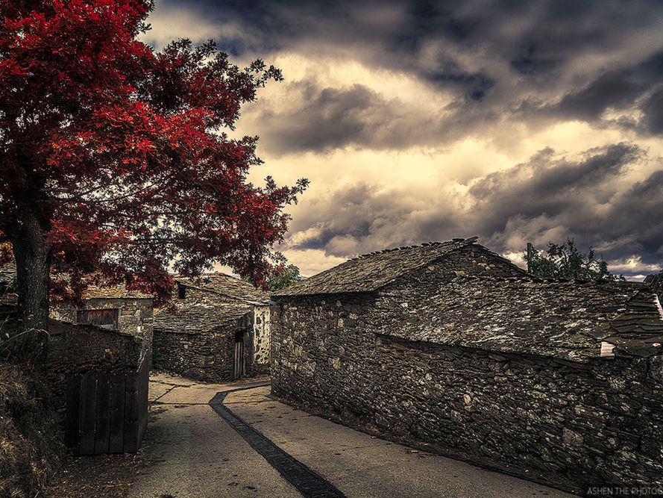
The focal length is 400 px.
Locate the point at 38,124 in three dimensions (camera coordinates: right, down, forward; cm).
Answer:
(-488, -207, 648)

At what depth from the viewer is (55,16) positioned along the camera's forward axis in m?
5.37

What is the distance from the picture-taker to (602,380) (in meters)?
5.67

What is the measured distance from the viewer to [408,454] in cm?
768

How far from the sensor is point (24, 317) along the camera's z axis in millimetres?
6953

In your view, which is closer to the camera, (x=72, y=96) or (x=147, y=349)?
(x=72, y=96)

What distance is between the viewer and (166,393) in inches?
615

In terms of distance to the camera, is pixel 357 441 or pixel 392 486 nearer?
pixel 392 486

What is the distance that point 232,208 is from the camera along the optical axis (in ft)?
24.9

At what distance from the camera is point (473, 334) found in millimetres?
7639

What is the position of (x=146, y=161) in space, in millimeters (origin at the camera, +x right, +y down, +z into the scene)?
(-2873, -1355, 6080)

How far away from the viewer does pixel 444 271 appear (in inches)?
442

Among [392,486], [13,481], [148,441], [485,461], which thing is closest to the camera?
[13,481]

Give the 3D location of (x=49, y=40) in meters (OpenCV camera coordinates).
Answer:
(-3.84, -2.83, 5.30)

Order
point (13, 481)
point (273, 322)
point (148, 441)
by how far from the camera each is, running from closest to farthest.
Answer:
1. point (13, 481)
2. point (148, 441)
3. point (273, 322)

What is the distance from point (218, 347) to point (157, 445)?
11448mm

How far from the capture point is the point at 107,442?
281 inches

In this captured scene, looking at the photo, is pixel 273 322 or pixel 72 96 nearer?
pixel 72 96

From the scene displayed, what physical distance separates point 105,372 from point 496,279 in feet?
29.7

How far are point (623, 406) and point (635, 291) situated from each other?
7.80 ft

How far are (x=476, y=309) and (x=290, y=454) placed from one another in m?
4.91

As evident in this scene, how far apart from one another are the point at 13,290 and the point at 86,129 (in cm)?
650

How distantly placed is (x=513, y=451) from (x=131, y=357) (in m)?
7.57
